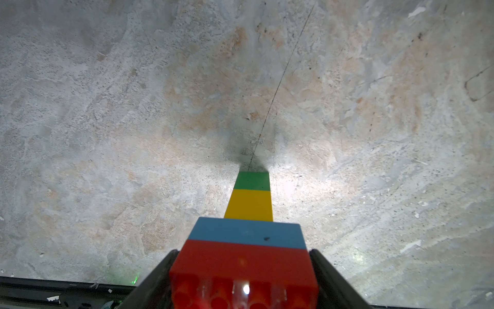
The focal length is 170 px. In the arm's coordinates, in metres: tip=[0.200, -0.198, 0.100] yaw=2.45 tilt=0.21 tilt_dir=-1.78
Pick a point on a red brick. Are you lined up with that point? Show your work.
Red brick: pixel (242, 264)
Where the gripper would land: (244, 256)
Error right in the picture ~ 0.001 m
Error up in the picture ~ 0.011 m (measured in the arm's xy plane; from this camera angle, the point appears below the landing spot)
Picture right, in the arm's axes = (cos(yaw), sin(yaw)) = (cos(2.45), sin(2.45)) = (-0.770, 0.638)
Picture up, in the arm's axes = (-sin(yaw), cos(yaw)) = (-0.638, -0.770)
Move = error right * picture right + error up * picture up = 0.001 * (-0.770, 0.638) + 0.011 * (-0.638, -0.770) = (-0.008, -0.008) m
Target = tip + move = (0.200, -0.198) + (-0.008, -0.008) = (0.192, -0.206) m
Length of the move = sqrt((-0.008)**2 + (-0.008)**2) = 0.011 m
Lined up (within 0.02 m)? 0.011 < 0.02, so yes
